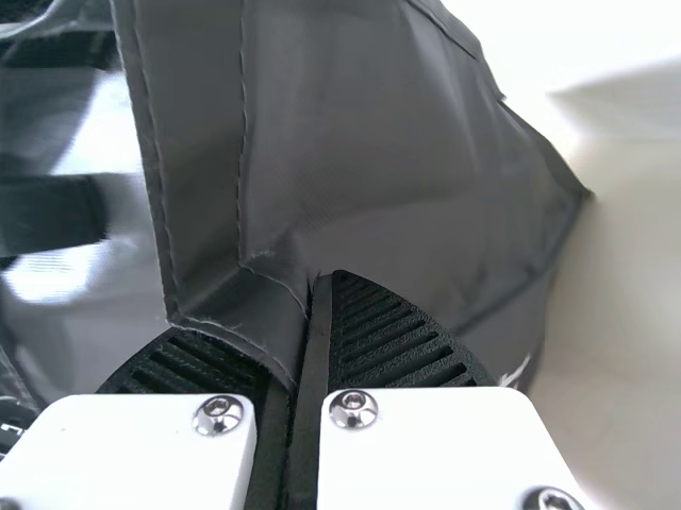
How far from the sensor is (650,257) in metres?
0.317

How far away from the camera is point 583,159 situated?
1.351 feet

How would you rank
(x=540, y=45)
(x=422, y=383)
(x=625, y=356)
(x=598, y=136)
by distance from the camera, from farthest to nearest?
(x=598, y=136)
(x=540, y=45)
(x=625, y=356)
(x=422, y=383)

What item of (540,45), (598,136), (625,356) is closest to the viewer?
(625,356)

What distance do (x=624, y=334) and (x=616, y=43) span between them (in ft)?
0.695

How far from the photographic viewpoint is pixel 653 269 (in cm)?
31.1

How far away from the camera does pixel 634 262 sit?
1.063ft

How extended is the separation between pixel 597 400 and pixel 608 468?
0.146 ft

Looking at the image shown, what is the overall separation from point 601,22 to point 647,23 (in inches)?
1.14

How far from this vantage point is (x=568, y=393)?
311mm

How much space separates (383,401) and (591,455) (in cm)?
29.0

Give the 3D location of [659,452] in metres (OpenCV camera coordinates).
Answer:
(0.195, 0.122, 0.254)

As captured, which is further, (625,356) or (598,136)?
(598,136)

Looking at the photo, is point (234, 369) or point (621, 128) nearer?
point (234, 369)

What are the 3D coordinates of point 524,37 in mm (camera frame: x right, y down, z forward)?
(154, -183, 350)

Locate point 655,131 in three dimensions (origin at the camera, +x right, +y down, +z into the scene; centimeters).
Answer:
(26.5, -10.4, 34.8)

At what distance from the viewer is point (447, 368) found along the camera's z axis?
0.261ft

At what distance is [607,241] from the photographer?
1.150 feet

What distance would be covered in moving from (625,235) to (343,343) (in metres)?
0.345

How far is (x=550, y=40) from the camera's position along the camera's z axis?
1.097ft

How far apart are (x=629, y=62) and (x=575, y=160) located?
0.124 meters

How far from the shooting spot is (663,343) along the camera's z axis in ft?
0.924

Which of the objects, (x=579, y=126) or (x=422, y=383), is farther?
(x=579, y=126)
